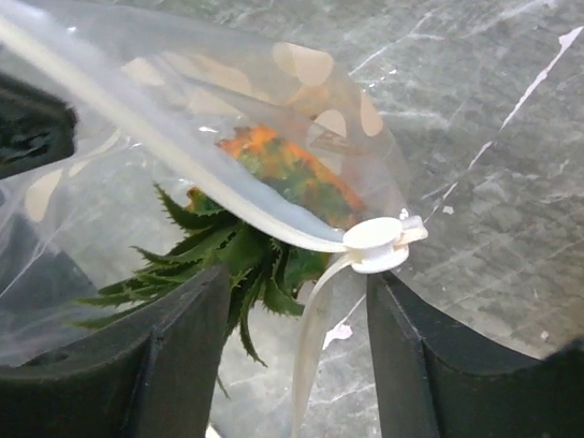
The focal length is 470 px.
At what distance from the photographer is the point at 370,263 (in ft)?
0.402

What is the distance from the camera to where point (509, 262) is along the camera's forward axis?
1.097 feet

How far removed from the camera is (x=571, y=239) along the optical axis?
1.060 feet

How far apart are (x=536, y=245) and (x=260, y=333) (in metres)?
0.225

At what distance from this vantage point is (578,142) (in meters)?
0.333

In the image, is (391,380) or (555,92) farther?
(555,92)

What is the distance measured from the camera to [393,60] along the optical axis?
392 millimetres

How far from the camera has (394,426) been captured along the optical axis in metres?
0.094

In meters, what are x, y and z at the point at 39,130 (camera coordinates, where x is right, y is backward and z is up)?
(-0.066, -0.124, 0.023)

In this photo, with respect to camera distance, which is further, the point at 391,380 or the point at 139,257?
the point at 139,257

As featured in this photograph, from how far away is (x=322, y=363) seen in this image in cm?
36.6

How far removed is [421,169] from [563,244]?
117 millimetres

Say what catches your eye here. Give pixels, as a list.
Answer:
- zip-top bag (175,78)

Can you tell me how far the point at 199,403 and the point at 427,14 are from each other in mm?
381

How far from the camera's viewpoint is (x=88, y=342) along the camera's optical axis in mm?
86

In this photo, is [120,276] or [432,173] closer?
[432,173]

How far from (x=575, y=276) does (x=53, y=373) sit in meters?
0.346

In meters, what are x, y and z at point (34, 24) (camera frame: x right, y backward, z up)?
(-0.056, -0.103, 0.042)
